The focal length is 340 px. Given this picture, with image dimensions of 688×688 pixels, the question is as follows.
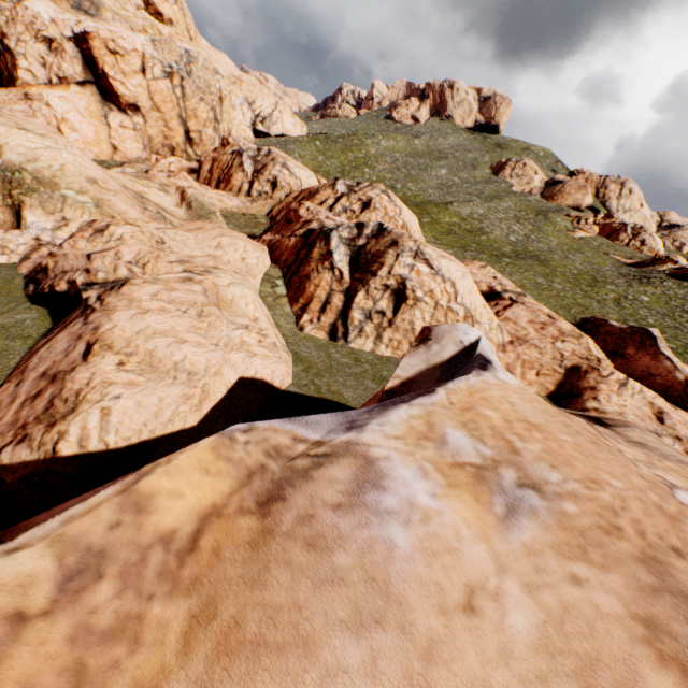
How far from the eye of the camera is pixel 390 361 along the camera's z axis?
1856 cm

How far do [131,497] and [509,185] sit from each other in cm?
9075

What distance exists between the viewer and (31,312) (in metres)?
14.6

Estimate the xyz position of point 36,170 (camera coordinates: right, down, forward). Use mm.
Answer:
(-17151, -9668, 19156)

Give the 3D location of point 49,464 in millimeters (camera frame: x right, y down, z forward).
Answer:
(-7071, 2909, 8273)

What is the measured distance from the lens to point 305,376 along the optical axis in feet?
51.0

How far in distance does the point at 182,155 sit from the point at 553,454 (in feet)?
217

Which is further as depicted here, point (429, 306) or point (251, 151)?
point (251, 151)

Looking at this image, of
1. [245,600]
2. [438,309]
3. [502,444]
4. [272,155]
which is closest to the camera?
[245,600]

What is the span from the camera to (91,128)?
44.6 m

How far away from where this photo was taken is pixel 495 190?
236 feet

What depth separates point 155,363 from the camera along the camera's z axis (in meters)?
11.1

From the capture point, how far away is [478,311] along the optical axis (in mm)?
20203

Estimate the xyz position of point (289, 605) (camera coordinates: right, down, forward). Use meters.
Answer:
(-0.41, 1.98, 2.60)

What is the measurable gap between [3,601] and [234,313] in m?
13.7

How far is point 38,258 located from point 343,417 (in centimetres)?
2058

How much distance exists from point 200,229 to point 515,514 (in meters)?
24.9

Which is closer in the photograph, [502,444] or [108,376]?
[502,444]

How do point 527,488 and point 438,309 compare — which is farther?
point 438,309

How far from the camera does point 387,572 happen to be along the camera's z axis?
289cm

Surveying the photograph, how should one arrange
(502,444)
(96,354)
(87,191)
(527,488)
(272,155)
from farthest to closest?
(272,155), (87,191), (96,354), (502,444), (527,488)

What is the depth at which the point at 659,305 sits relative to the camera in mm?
35938

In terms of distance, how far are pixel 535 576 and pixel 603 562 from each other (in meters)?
0.87
